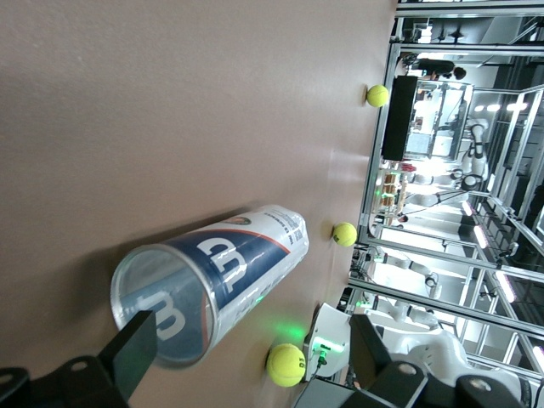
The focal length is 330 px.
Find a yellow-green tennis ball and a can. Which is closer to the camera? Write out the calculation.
Yellow-green tennis ball: pixel (286, 363), depth ≈ 53.4 cm
Can: pixel (201, 278), depth ≈ 18.9 cm
Compare the depths: 18.9 < 53.4
Closer: can
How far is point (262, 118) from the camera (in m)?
0.361
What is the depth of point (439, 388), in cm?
10.4
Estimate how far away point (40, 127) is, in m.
0.146
